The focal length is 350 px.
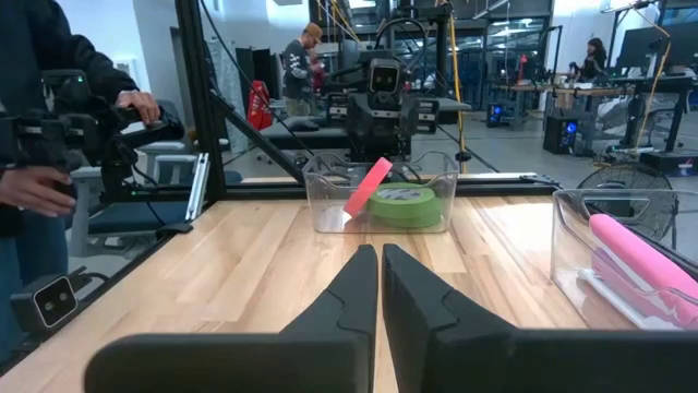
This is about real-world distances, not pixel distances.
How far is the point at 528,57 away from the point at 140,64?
18.475ft

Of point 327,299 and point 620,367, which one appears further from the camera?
point 327,299

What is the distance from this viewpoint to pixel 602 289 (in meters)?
0.39

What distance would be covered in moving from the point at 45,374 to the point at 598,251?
58.4 cm

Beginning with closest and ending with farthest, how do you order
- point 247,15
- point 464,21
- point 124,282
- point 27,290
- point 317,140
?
1. point 27,290
2. point 124,282
3. point 317,140
4. point 464,21
5. point 247,15

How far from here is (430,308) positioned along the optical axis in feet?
0.21

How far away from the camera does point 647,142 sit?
4.36 meters

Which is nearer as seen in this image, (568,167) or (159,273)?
(159,273)

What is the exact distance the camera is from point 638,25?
4.14m

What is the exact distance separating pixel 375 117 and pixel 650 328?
428 millimetres

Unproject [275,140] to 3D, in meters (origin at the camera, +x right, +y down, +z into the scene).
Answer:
(-0.255, -0.212, 1.282)

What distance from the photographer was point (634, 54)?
4.11 m

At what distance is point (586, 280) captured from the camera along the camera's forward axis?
0.42 metres

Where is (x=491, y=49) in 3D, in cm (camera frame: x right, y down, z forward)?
(212.8, -217.5, 511.7)

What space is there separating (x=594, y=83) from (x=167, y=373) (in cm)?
571.6

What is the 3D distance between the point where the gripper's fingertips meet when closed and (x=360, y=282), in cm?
3.3

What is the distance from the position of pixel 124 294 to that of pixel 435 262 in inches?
16.22

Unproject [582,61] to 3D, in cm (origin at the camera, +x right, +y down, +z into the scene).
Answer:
(313.5, -180.9, 461.0)

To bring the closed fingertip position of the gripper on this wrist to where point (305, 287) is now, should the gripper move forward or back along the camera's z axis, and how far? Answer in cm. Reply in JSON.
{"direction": "forward", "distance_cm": 33.8}

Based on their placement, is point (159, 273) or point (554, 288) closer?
point (554, 288)

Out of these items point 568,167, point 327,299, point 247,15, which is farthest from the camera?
point 247,15

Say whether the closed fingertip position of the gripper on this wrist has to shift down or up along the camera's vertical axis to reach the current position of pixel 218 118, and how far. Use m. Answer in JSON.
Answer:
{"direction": "up", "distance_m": 0.188}

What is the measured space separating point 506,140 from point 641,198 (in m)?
5.71

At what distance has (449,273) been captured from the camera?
0.47m

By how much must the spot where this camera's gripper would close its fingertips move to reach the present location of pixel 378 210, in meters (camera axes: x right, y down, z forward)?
(0.044, 0.000, 0.472)

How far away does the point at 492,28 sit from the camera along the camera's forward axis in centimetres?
502.0

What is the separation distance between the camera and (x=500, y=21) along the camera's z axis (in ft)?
16.18
